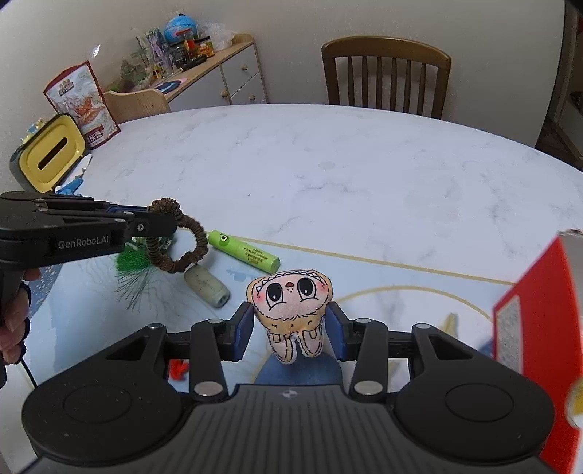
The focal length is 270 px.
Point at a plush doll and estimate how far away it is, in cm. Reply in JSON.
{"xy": [291, 304], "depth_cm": 14.1}
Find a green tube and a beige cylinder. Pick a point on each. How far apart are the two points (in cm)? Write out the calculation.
Green tube: pixel (243, 251), depth ≈ 25.5 cm
Beige cylinder: pixel (206, 286), depth ≈ 23.6 cm
Offset in the image plane ≈ 4.4 cm
Depth offset = 25.5 − 23.6 = 1.9 cm
Distance = √(offset in the image plane² + depth offset²) = √(4.4² + 1.9²) = 4.8 cm
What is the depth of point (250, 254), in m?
0.251
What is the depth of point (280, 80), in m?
1.016
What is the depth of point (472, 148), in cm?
32.3
